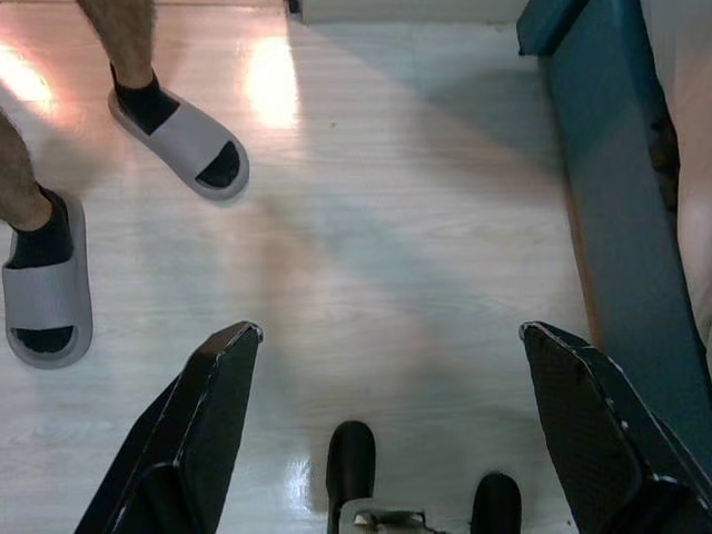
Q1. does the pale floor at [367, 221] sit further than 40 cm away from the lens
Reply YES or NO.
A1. YES

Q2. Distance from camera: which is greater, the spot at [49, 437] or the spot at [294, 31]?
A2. The spot at [294, 31]

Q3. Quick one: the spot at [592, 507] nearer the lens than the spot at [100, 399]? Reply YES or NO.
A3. YES

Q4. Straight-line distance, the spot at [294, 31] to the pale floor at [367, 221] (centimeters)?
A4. Around 38.4 cm

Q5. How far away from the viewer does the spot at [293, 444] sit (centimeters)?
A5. Around 63.1 cm

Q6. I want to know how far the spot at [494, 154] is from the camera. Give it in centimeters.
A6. Around 81.7 cm

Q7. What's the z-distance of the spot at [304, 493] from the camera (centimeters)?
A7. Around 61.6 cm

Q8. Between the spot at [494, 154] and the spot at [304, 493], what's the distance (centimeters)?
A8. Around 63.6 cm

